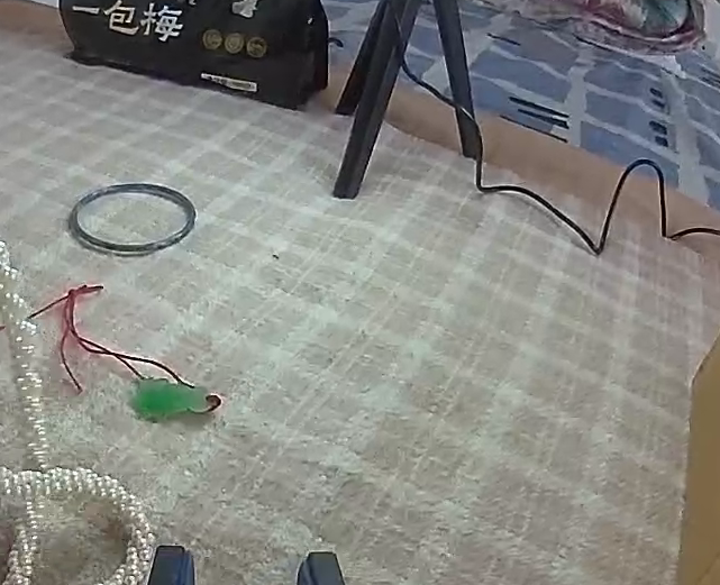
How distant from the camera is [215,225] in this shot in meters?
0.377

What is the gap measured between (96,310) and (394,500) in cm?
16.2

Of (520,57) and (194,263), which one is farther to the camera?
(520,57)

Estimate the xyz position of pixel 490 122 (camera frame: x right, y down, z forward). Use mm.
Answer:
(114, -146, 576)

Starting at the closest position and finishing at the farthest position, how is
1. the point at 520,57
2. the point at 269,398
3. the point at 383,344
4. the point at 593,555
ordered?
the point at 593,555, the point at 269,398, the point at 383,344, the point at 520,57

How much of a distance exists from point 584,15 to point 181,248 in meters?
0.953

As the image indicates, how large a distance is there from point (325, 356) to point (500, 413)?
0.270 feet

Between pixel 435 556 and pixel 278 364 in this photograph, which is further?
pixel 278 364

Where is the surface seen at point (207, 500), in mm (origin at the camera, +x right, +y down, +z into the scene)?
(-54, 74, 235)

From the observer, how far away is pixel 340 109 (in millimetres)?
545

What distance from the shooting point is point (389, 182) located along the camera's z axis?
0.451 m

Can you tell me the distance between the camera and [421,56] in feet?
2.487

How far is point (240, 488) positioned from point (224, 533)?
0.020m

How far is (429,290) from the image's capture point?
0.364m

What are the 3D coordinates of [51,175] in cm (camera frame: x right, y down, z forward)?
(-18.6, -7.7, 39.3)

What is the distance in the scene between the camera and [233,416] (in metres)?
0.268

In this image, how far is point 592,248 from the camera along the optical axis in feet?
1.433

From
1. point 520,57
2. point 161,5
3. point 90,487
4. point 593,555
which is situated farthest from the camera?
point 520,57

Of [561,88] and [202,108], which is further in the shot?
[561,88]

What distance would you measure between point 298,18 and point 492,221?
0.213 metres

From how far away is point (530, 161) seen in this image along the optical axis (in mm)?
533

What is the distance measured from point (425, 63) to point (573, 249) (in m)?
0.384

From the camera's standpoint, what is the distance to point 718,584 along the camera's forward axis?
0.635ft
